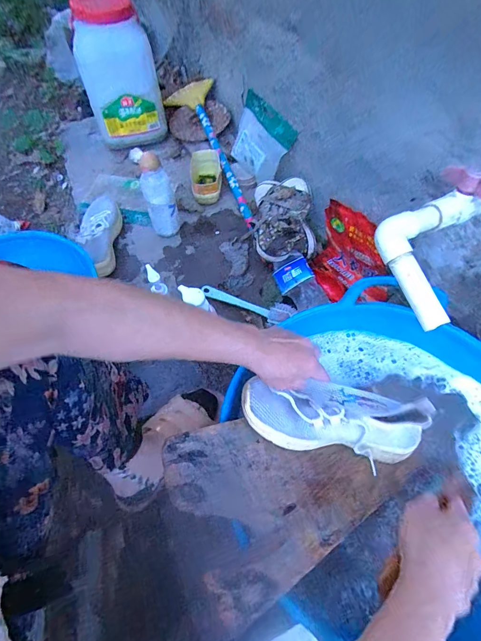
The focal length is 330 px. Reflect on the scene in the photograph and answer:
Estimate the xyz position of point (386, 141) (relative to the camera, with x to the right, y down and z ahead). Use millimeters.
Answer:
(244, -299, 558)

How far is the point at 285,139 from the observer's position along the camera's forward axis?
2.545 feet

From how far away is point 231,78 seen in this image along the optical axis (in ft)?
3.06

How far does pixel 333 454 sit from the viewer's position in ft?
1.35

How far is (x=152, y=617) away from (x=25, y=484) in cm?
38.5

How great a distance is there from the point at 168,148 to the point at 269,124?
37.6cm

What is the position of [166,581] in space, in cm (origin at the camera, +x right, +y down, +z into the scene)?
(-12.3, 43.0, 54.7)

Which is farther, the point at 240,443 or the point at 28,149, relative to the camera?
the point at 28,149

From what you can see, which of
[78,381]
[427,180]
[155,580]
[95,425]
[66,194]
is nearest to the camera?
[78,381]

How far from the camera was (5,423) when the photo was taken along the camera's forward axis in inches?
10.93

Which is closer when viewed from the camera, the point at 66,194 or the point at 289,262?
the point at 289,262

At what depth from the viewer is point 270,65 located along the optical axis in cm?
75.6

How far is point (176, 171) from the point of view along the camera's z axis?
977 mm

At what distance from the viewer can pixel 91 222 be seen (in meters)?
0.77

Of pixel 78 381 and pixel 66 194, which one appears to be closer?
pixel 78 381

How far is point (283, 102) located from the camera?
75.1 cm

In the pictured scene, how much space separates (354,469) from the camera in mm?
408

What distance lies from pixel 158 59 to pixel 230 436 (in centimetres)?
149.3

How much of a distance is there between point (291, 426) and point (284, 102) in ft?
2.35

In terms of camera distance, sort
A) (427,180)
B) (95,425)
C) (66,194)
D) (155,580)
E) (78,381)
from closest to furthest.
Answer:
(78,381) < (95,425) < (427,180) < (155,580) < (66,194)

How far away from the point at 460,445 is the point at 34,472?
508 millimetres

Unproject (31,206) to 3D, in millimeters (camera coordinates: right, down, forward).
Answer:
(-641, -349, 999)

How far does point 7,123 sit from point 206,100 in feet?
2.42
